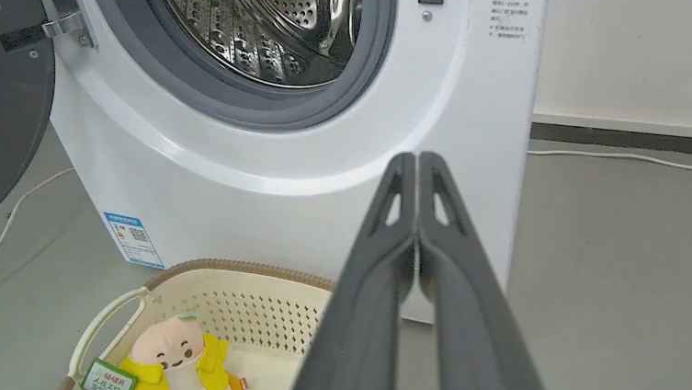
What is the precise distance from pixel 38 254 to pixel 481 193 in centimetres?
83.2

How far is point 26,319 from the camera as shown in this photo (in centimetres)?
78.2

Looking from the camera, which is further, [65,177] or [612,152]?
[65,177]

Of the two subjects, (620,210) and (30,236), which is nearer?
(620,210)

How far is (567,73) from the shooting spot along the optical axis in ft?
2.756

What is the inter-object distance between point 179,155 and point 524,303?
20.75 inches

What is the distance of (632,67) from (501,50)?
0.619m

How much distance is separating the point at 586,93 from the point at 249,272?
2.377 ft

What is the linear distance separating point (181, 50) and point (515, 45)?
1.348 ft

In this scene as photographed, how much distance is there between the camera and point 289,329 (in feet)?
2.073

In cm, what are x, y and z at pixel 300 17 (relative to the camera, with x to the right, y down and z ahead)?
(-8.5, -32.5, 81.0)

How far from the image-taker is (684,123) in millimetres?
819

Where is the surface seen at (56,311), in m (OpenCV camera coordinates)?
(-0.452, 0.179, 0.786)

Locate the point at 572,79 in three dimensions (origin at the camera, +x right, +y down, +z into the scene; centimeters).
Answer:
(45.6, -23.2, 84.6)

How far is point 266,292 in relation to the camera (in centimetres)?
60.8

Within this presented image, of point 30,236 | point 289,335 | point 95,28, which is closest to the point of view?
point 95,28

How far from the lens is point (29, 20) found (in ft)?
1.576

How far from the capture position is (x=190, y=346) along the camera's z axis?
1.779ft

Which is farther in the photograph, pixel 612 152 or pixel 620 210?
pixel 612 152

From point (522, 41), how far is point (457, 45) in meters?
0.060

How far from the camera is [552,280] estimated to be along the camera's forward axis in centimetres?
69.7

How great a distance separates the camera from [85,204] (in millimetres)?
999

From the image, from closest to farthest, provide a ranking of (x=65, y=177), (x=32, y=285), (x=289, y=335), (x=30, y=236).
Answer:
1. (x=289, y=335)
2. (x=32, y=285)
3. (x=30, y=236)
4. (x=65, y=177)
